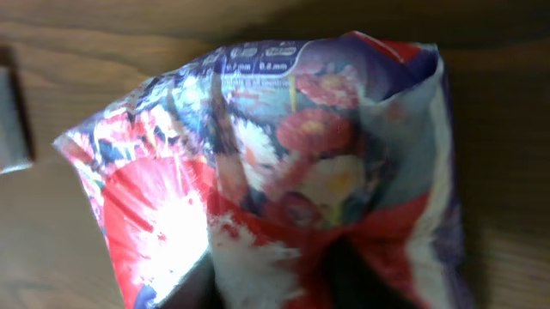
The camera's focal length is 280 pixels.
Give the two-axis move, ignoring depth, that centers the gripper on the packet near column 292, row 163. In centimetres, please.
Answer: right by 0.5, up by 4.2
